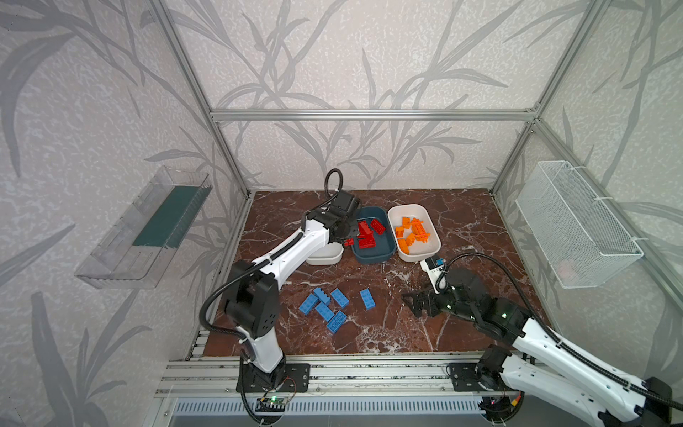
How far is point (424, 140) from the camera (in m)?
1.07
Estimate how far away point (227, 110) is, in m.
0.95
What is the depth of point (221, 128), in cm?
100.4
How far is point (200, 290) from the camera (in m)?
0.93
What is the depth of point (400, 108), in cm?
96.9
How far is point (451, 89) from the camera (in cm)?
91.8
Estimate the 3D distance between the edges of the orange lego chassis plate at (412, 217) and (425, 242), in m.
0.11
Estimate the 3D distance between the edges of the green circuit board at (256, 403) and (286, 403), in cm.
8.2
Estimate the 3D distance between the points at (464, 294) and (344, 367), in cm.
44.5
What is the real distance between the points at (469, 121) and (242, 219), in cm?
102.7
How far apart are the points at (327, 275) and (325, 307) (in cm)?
12.8
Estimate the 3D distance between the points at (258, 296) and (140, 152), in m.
0.55
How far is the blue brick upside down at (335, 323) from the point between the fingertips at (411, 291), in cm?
27.1
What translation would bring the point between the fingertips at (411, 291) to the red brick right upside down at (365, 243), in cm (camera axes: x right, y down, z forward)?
-12.9, -11.1, 26.4
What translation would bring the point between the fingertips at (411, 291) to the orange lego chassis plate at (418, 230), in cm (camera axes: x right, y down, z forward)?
8.4, -16.0, 27.9
